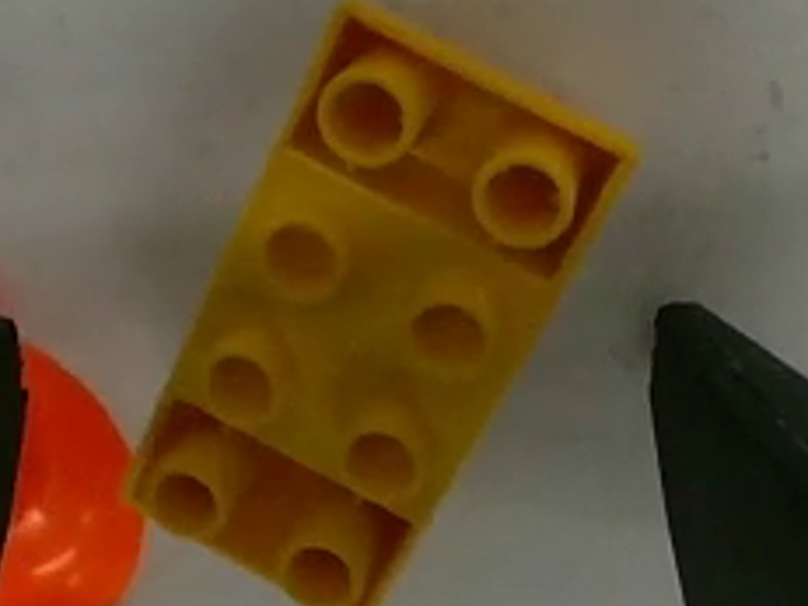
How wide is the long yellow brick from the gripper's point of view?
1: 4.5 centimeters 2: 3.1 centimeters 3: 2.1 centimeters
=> 2
